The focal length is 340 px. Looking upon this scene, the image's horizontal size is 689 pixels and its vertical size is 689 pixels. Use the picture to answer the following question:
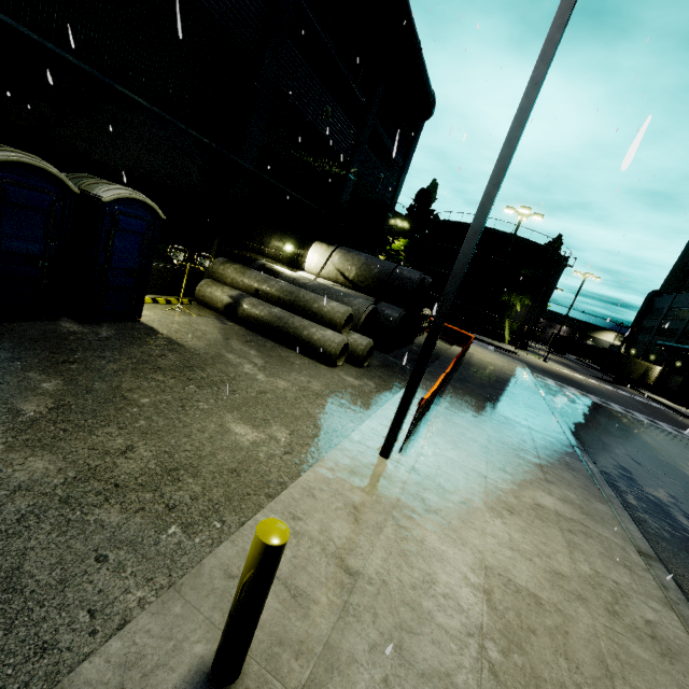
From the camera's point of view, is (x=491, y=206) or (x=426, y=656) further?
(x=491, y=206)

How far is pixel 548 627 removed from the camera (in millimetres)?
3666

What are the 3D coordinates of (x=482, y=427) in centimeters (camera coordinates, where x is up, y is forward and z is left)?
(-222, 918, -369)

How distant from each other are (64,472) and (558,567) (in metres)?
6.20

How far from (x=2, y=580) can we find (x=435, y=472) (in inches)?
214

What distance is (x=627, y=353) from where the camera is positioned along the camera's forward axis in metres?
62.0

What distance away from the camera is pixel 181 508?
12.3 ft

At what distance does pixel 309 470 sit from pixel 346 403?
10.7 feet

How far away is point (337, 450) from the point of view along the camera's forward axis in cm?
566

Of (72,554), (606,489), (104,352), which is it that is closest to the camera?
(72,554)

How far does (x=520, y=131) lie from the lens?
474cm

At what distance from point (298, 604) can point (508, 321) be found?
44.1 m

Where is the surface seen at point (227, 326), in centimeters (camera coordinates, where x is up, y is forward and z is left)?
(56, 1081, 367)

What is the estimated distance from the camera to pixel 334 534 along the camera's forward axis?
12.8 feet

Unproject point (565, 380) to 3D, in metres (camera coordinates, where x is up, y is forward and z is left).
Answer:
(-3.00, 28.67, -18.41)

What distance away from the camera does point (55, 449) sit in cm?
394

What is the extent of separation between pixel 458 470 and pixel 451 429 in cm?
204

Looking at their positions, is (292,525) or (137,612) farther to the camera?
(292,525)

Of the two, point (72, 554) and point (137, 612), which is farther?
point (72, 554)

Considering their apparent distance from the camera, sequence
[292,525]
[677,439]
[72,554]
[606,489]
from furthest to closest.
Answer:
[677,439] > [606,489] > [292,525] > [72,554]

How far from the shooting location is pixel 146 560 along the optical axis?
10.1 ft

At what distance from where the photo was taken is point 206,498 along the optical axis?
13.0ft

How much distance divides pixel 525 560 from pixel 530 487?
8.09 ft
